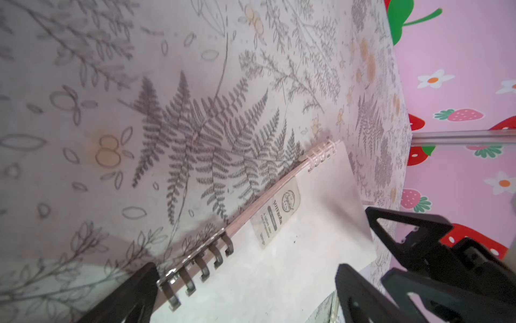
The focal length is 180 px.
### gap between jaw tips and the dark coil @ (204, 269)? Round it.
4 centimetres.

